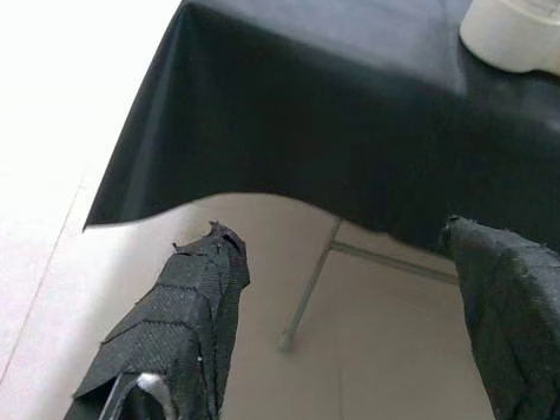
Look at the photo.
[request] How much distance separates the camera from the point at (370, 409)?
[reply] 833 millimeters from the camera.
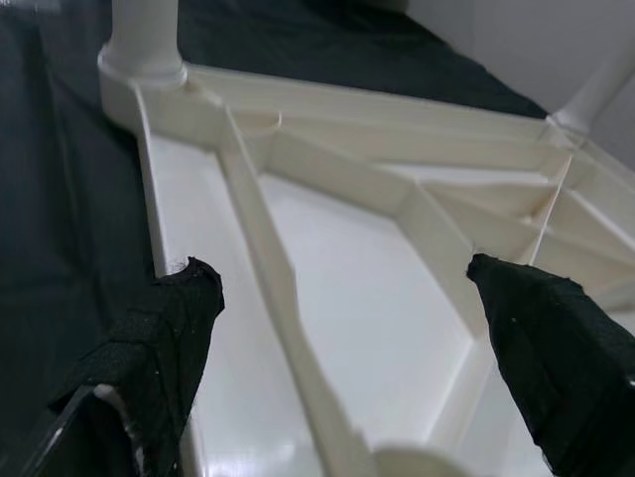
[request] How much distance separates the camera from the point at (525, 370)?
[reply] 79 millimeters from the camera.
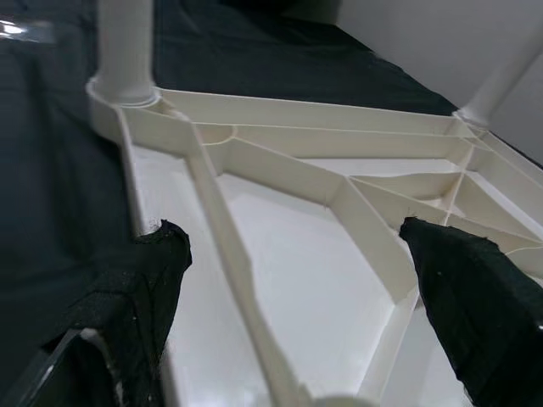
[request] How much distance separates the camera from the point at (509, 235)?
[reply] 274 millimeters from the camera.
